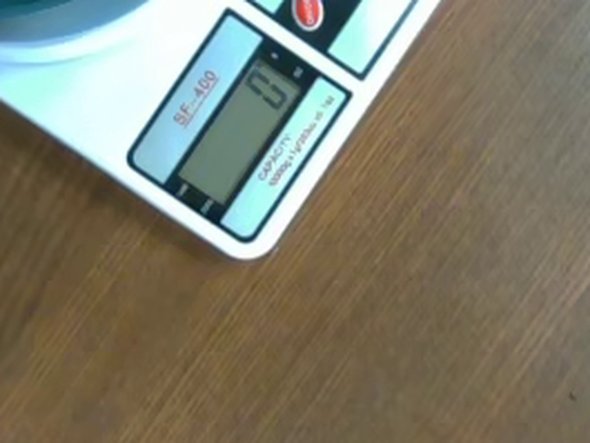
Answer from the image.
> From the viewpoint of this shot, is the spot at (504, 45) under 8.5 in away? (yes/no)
No
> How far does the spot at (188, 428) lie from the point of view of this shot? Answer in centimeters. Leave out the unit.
27.0
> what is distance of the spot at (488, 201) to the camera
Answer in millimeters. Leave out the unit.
286
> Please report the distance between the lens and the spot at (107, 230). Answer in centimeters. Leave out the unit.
27.7
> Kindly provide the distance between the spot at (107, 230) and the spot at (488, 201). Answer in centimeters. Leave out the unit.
14.6
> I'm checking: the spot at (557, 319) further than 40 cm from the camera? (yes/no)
No
